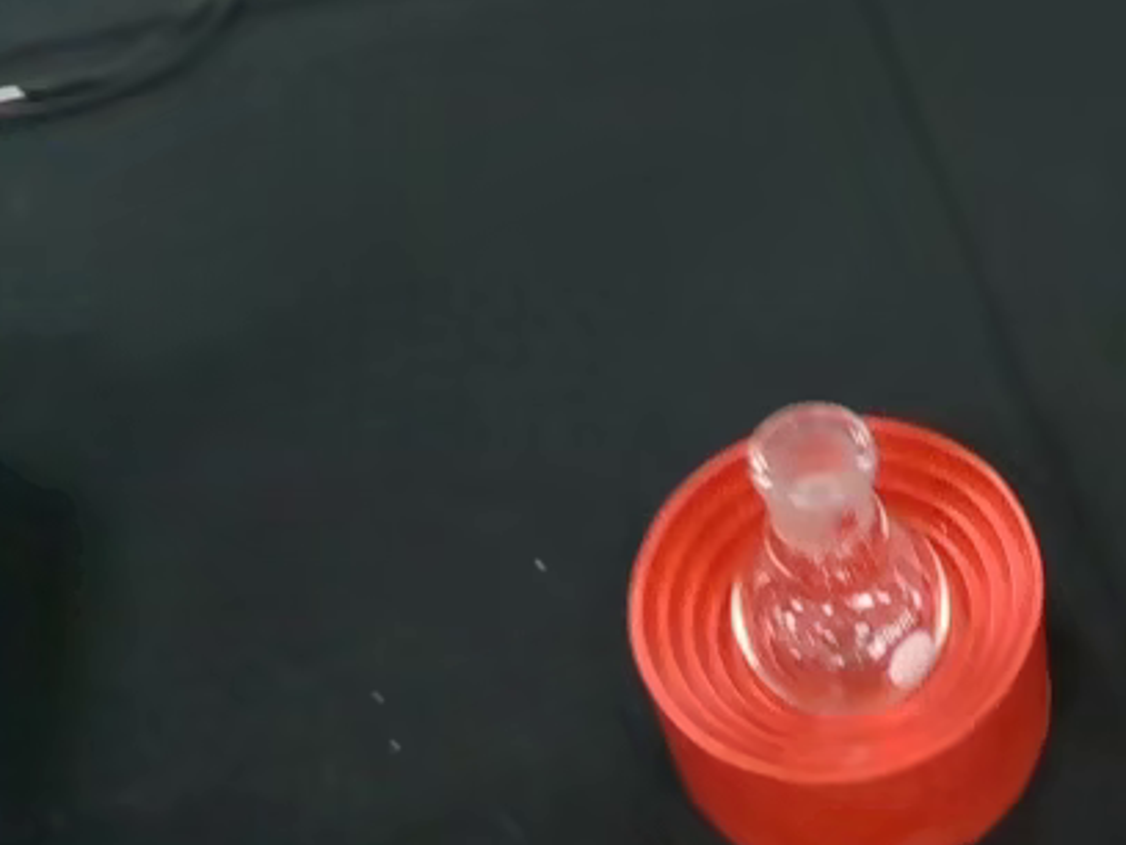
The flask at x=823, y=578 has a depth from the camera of 363 mm.
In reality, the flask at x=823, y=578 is 42 mm wide.
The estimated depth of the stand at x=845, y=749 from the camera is 359 mm.
